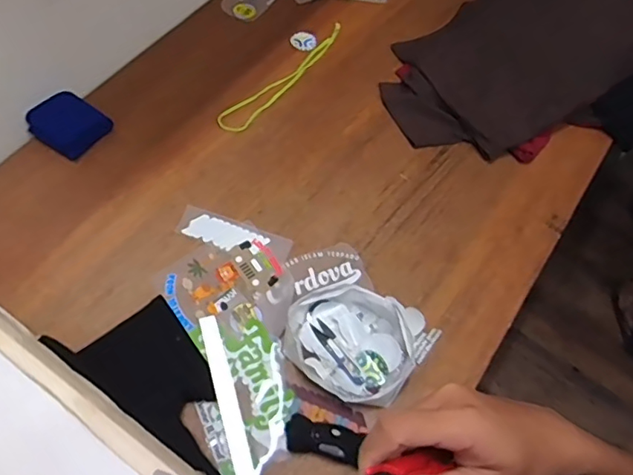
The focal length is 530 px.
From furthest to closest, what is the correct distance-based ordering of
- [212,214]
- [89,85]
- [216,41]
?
[216,41]
[89,85]
[212,214]

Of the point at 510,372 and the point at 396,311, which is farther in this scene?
the point at 510,372

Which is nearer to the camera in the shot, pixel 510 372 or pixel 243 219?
pixel 243 219

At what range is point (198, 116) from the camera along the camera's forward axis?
1044 mm

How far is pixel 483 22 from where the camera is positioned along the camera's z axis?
1.144 meters

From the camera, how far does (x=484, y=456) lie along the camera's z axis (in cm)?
29.5

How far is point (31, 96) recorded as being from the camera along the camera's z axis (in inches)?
38.39

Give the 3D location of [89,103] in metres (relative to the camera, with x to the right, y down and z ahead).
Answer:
(-0.434, -0.256, 1.020)

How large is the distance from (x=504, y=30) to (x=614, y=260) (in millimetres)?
1039

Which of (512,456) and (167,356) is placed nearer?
(512,456)

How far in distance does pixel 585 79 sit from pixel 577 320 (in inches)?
36.90

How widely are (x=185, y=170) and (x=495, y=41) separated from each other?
706 millimetres

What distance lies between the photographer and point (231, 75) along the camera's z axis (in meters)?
1.107

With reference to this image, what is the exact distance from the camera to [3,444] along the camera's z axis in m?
0.587

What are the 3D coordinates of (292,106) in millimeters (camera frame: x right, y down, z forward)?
(-48, -259, 1055)

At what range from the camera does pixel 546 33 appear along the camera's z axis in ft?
3.678

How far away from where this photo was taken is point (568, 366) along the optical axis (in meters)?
1.670

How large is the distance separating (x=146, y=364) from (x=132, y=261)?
0.588ft

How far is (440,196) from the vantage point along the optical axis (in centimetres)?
99.2

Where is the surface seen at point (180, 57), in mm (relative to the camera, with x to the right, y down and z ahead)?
(-284, -376, 1112)

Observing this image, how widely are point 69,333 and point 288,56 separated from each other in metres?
0.707

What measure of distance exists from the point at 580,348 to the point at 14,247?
161.4 cm

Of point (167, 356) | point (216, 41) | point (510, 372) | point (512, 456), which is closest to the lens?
point (512, 456)
